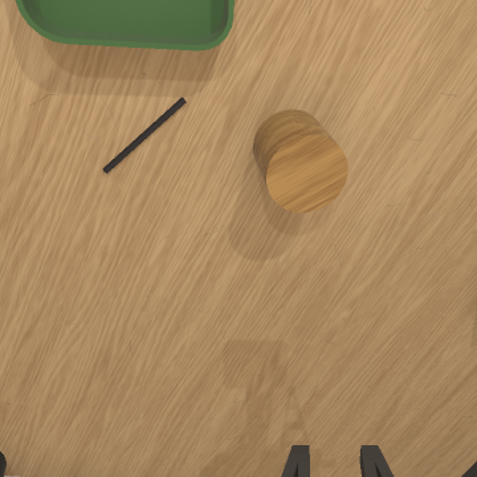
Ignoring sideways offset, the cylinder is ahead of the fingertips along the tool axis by 21.0 centimetres.
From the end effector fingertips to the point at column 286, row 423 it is 44.3 centimetres.
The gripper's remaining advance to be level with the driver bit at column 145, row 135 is 23.3 centimetres.
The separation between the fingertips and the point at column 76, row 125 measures 27.8 centimetres.
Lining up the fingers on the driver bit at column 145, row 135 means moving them 11.6 centimetres left and 2.8 centimetres up.
